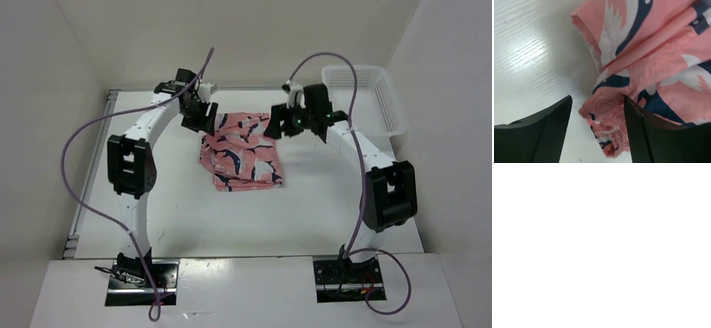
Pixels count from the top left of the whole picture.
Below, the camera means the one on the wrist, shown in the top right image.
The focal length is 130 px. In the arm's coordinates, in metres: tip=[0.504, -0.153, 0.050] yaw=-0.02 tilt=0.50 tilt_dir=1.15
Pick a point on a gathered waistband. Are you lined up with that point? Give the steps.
Gathered waistband: pixel (609, 118)
Where the gripper would land: (596, 97)
Error right in the picture ≈ 0.011 m
Error up in the picture ≈ -0.023 m
Picture right, in the arm's axes = (cos(yaw), sin(yaw)) = (cos(-0.02), sin(-0.02)) = (1.000, -0.020)
Picture up, in the arm's axes = (-sin(yaw), cos(yaw)) = (0.020, 1.000)
Move = error right * picture right + error up * picture up = 0.011 * (1.000, -0.020) + (-0.023) * (0.020, 1.000) = (0.011, -0.023) m
Target = tip + move = (0.504, -0.153) + (0.011, -0.023) = (0.515, -0.176) m
Length of the move = sqrt(0.011^2 + (-0.023)^2) = 0.025 m
Lined up (within 0.02 m)? 0.025 >= 0.02, so no
